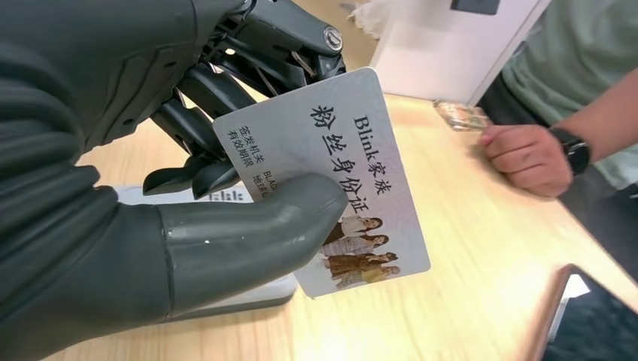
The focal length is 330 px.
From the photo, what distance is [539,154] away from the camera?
1.493 ft

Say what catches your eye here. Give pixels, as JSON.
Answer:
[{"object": "card reader", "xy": [256, 296]}, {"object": "ID card", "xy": [370, 180]}]

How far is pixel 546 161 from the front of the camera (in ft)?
1.492
